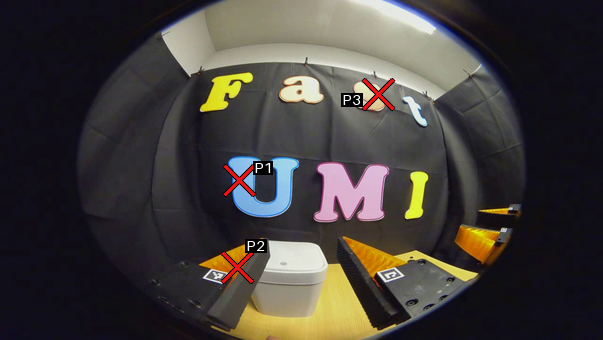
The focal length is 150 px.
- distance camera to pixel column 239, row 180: 66.1 cm
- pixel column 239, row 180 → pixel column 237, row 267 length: 63.0 cm
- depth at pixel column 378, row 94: 69.4 cm
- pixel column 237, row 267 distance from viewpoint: 8.1 cm
